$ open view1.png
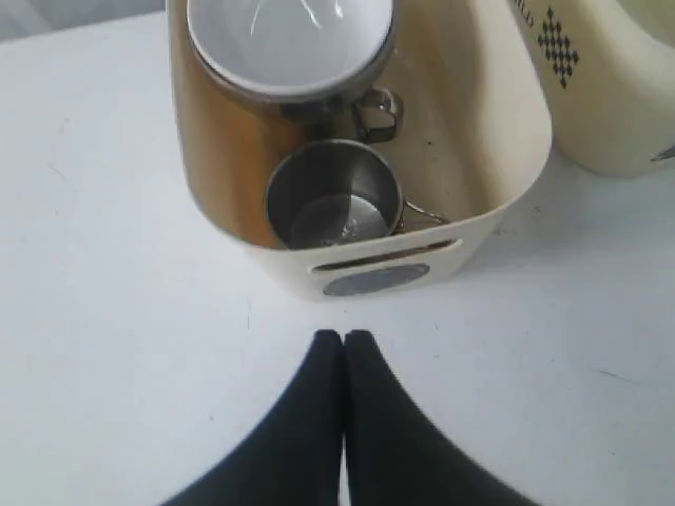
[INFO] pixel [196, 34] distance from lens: 0.26 m.
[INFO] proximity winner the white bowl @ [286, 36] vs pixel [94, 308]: The white bowl @ [286, 36].
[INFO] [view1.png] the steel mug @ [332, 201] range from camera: 0.39 m.
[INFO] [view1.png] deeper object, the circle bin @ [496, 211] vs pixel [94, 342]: Pixel [94, 342].
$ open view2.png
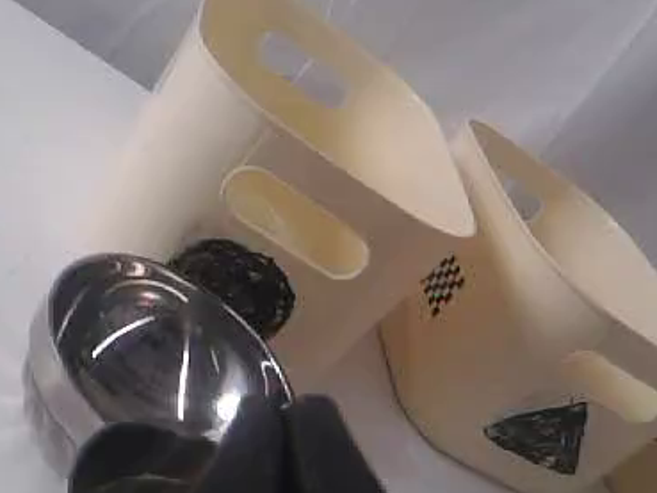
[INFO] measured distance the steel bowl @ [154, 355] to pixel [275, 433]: 0.28 m.
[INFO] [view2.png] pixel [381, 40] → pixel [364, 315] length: 0.37 m.
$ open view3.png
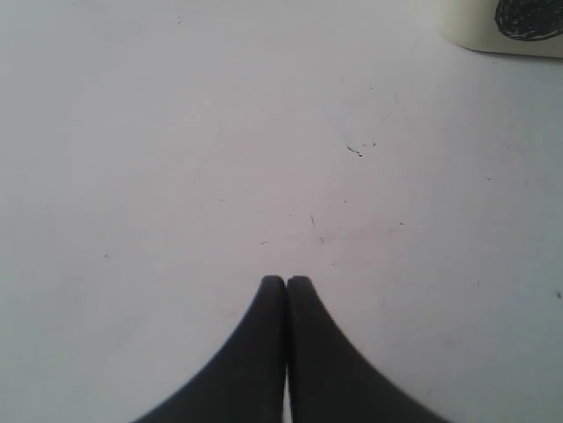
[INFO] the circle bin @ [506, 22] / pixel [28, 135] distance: 0.39 m.
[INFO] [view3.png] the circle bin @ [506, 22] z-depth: 0.35 m.
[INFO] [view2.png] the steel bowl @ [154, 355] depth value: 0.37 m.
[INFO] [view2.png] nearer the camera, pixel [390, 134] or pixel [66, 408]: Pixel [66, 408].
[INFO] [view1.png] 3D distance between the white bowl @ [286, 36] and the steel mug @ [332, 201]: 0.14 m.
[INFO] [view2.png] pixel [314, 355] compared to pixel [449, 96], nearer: Pixel [314, 355].
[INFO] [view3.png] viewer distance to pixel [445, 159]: 0.30 m.
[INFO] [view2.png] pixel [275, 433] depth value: 0.10 m.
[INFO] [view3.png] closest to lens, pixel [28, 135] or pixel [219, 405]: Pixel [219, 405].
